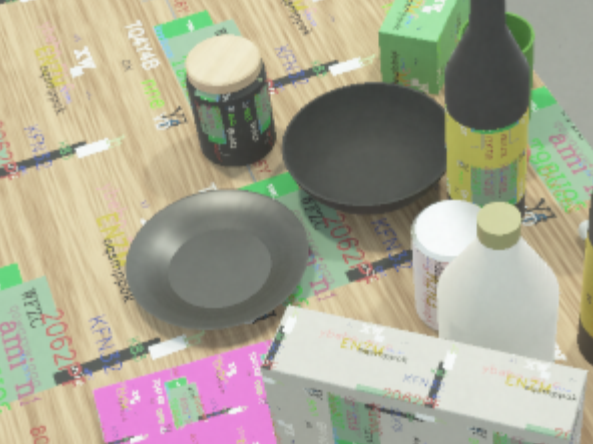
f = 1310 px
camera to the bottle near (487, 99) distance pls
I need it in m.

1.15

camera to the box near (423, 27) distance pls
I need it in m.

1.39

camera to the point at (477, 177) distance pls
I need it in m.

1.22

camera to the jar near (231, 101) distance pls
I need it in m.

1.32

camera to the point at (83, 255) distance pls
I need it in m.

1.33

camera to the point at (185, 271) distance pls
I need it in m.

1.30

